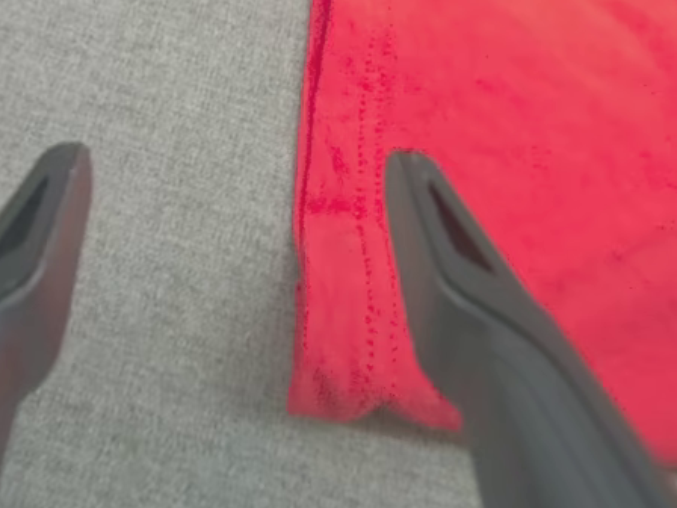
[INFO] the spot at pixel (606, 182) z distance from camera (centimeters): 20.4
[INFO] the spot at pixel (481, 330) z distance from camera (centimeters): 8.2
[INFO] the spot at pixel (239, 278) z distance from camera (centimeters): 16.2
